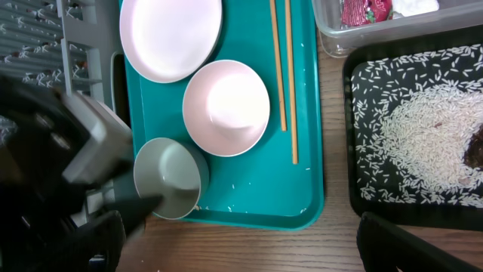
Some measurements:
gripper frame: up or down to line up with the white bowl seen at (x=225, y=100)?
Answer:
It's down in the gripper's frame.
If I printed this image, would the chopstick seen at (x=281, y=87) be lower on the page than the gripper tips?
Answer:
No.
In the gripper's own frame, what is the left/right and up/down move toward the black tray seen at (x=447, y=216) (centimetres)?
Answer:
Move the gripper 22.3cm to the right and 11.7cm down.
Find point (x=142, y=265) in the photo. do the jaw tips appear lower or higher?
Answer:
The jaw tips are higher in the photo.
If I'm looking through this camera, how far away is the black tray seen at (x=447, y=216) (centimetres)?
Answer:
Somewhere near 26.1cm.
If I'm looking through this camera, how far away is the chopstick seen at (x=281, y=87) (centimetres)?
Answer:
Somewhere near 31.7cm.
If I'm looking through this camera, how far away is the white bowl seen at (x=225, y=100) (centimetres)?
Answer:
Somewhere near 34.7cm.
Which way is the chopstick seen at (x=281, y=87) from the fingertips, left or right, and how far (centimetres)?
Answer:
About 5.2cm to the right.
